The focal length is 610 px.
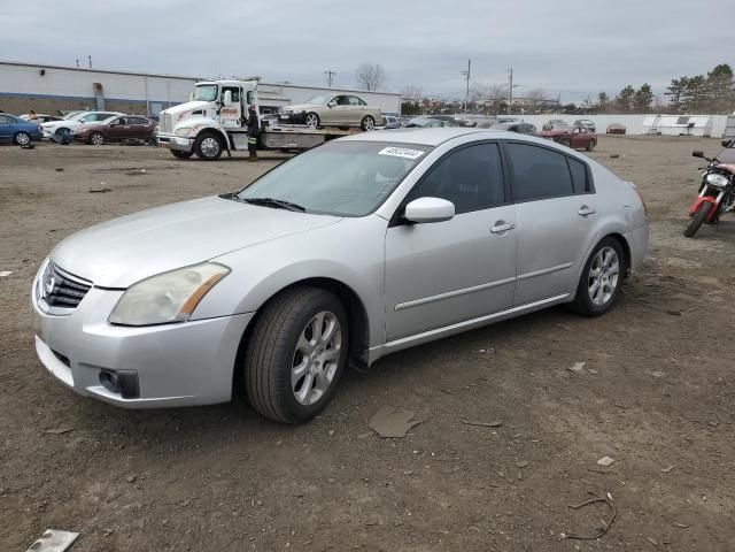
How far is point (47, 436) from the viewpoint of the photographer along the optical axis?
3.09 metres

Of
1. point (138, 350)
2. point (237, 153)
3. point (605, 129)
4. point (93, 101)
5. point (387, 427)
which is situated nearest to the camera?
point (138, 350)

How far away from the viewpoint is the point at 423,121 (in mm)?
28125

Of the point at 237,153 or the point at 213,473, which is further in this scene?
the point at 237,153

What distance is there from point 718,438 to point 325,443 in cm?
207

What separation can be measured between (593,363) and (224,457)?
8.38 feet

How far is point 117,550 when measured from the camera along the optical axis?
2330mm

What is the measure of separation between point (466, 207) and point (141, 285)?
82.4 inches

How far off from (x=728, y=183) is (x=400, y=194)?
22.6 ft

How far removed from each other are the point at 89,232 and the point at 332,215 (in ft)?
4.78

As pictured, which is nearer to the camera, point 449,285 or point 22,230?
point 449,285

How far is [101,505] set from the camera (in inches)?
102

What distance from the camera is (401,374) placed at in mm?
3906

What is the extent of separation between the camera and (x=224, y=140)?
2114 centimetres

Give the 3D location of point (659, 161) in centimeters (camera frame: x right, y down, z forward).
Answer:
(1137, -444, 2355)

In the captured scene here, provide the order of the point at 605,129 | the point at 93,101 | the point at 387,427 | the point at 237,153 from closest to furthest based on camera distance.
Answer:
the point at 387,427 → the point at 237,153 → the point at 93,101 → the point at 605,129

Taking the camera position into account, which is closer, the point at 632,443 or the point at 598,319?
the point at 632,443

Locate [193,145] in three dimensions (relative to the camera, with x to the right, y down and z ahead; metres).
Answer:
(-5.91, -4.43, 20.56)

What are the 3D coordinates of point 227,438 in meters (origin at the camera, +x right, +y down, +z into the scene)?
(-0.72, 0.84, 3.11)

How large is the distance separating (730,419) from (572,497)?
136 cm

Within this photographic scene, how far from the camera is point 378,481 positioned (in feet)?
9.15

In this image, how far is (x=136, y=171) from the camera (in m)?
16.1

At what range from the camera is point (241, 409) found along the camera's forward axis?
11.1ft
